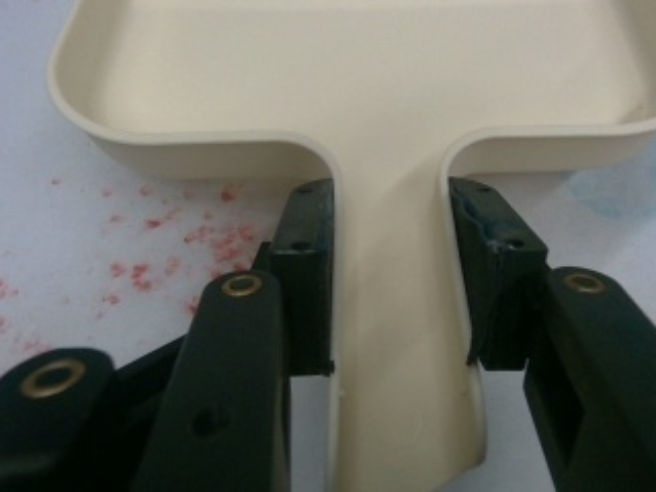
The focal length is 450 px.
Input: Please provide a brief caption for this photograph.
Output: Gripper holding a cream plastic scoop
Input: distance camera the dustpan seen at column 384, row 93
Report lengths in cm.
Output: 13.0 cm
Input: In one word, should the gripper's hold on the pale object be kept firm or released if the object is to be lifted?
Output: Firm
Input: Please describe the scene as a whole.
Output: Two black gripper fingers with brass-coloured rings at their joints are closed on either side of the handle of a cream, dustpan-like object. The object has a wide, shallow pan with raised edges. Beneath it is a whitish surface with scattered red marks on the left and a faint bluish patch on the right.
